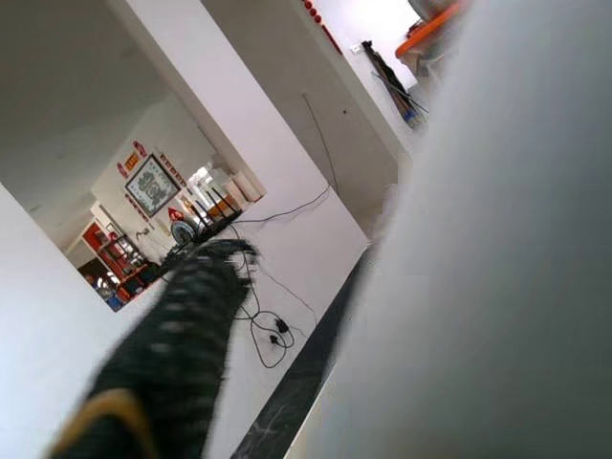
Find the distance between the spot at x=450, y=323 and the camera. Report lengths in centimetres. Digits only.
9.3
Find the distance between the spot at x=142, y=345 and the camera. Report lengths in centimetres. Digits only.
6.9
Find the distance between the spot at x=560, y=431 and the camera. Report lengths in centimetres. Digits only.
8.1
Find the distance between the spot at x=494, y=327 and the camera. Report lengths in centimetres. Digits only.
9.0
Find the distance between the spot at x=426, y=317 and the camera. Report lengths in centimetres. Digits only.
9.6
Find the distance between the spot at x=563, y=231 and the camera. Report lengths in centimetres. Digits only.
8.8
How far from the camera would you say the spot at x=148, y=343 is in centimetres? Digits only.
6.9
